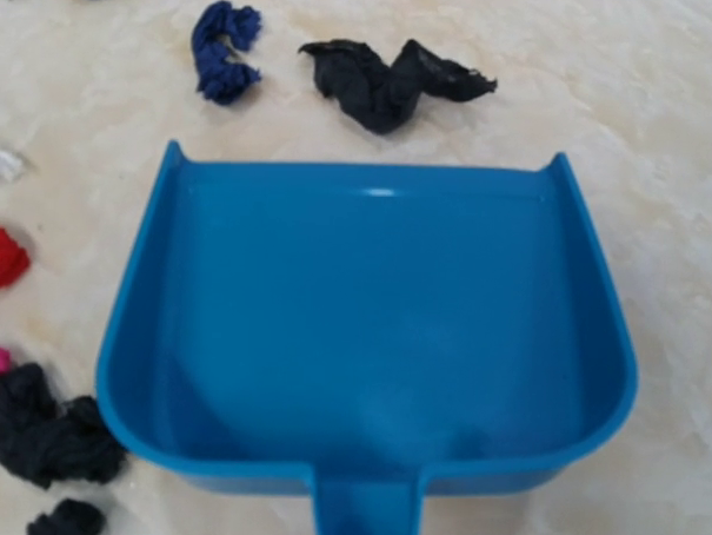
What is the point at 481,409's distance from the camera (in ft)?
0.46

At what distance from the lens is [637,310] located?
223 mm

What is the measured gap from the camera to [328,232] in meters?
0.17

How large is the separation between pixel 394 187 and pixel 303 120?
8.5cm

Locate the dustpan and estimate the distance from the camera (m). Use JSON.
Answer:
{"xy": [374, 330], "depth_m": 0.150}

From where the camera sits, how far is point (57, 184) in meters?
0.22

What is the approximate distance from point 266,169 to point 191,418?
0.08 m

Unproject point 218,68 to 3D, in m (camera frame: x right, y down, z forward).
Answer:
(-0.054, -0.078, 0.227)

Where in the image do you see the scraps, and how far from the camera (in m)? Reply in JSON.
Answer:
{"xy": [386, 83], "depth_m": 0.237}

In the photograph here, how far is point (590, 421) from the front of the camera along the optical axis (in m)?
0.13

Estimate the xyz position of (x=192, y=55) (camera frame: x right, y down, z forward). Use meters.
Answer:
(-0.073, -0.094, 0.255)

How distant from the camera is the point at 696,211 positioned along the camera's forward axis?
24.9 centimetres

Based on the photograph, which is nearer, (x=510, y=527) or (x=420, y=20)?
(x=510, y=527)

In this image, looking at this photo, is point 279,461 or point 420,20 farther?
point 420,20

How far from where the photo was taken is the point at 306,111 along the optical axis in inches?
9.73

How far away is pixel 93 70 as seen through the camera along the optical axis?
0.809 ft

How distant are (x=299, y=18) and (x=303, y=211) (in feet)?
0.47

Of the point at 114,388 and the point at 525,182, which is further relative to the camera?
the point at 525,182

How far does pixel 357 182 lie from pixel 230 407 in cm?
7.6
